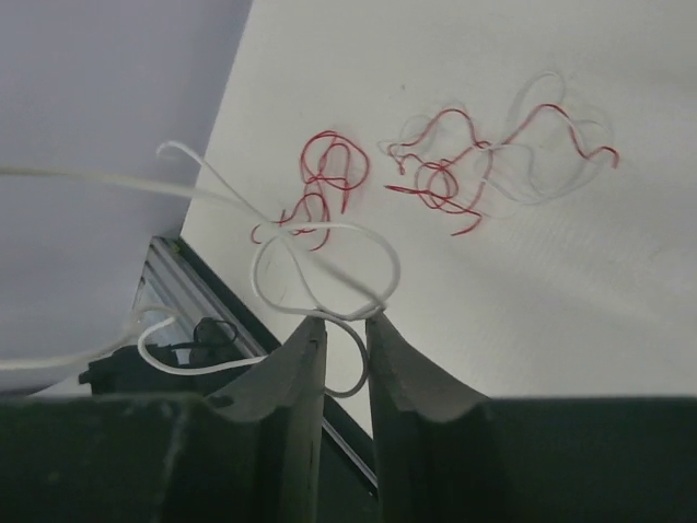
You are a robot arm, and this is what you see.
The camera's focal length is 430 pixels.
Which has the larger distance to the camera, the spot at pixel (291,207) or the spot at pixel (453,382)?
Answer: spot at pixel (291,207)
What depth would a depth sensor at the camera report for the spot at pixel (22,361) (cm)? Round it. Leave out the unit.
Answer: 62
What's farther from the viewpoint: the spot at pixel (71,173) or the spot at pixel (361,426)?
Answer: spot at pixel (71,173)
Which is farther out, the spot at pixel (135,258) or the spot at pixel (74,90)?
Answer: spot at pixel (135,258)
